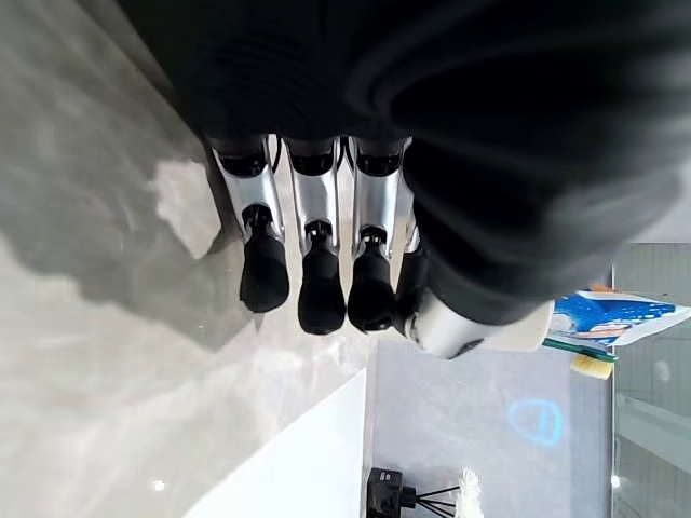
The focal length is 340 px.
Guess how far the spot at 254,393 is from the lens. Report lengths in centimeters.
About 15.6 cm.
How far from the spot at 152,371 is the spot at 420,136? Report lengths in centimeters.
About 9.4 cm.
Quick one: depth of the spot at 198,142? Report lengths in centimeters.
About 10.8 cm.
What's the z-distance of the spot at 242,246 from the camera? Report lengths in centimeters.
About 13.7 cm.
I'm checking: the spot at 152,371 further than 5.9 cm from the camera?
Yes.
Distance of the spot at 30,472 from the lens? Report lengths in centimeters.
About 6.7 cm.
